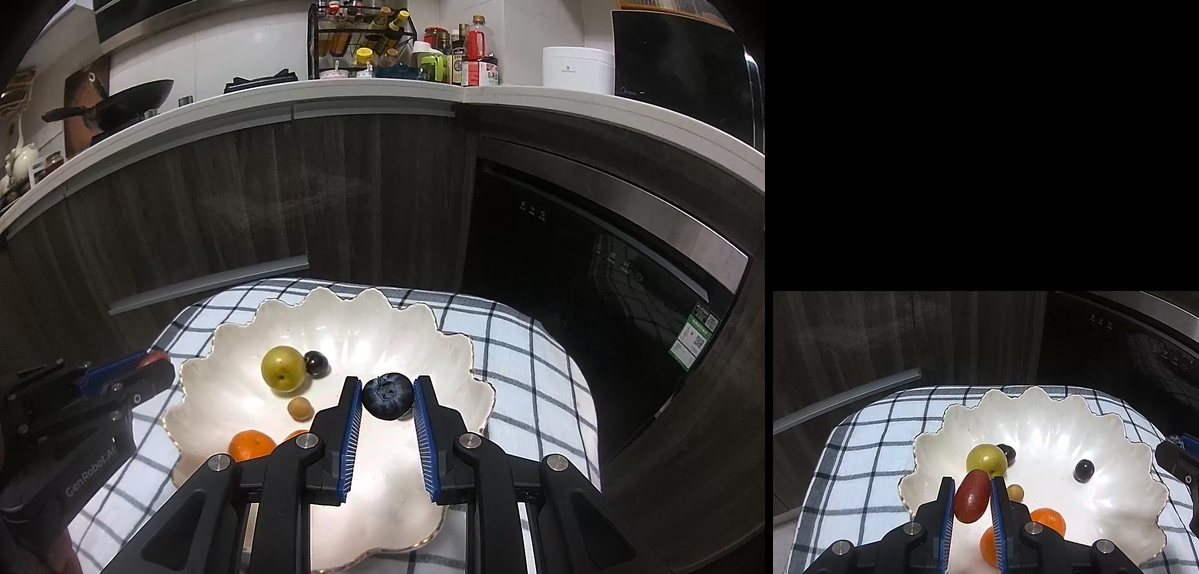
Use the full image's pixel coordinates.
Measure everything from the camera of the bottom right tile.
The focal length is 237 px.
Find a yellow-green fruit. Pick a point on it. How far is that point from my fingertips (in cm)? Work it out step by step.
Where the fingertips would meet: pixel (971, 485), depth ≈ 13.1 cm
Yellow-green fruit: pixel (986, 460), depth ≈ 25.7 cm
Ahead = object depth - fingertip depth = 25.7 - 13.1 = 12.6 cm
Right of the fingertips ≈ 1.6 cm
Down from the fingertips ≈ 0.4 cm
Total distance = √(ahead² + right² + down²) = √(12.6² + 1.6² + 0.4²) = 12.7 cm
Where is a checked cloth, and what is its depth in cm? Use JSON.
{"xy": [867, 454], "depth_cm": 31.9}
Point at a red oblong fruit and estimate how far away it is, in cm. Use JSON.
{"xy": [972, 501], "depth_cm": 10.7}
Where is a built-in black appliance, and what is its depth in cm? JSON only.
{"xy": [1147, 354], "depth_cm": 42.1}
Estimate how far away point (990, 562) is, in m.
0.191
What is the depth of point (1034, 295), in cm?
64.3
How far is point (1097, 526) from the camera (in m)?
0.229
